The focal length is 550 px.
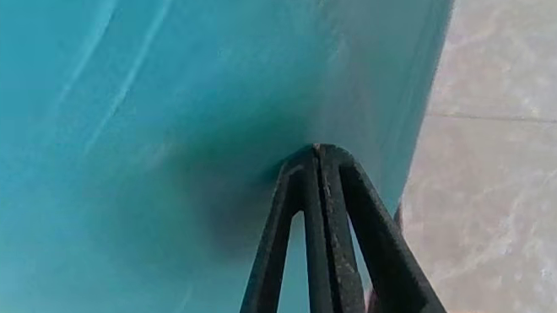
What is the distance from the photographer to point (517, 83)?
3.746ft

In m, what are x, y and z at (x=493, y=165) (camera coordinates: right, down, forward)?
(0.395, 0.018, 1.003)

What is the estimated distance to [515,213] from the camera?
92.3 centimetres

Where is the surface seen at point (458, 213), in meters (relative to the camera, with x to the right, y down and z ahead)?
(0.311, 0.099, 0.940)

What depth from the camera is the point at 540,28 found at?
1260 mm

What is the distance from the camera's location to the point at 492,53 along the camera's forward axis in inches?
47.83

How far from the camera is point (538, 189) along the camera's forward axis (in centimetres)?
95.4

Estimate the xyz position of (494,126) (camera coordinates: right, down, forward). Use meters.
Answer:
(0.422, -0.057, 1.071)

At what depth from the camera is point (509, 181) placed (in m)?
0.974

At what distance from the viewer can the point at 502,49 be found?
122.4 cm

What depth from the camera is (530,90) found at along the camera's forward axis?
112.1cm

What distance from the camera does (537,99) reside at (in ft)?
3.622
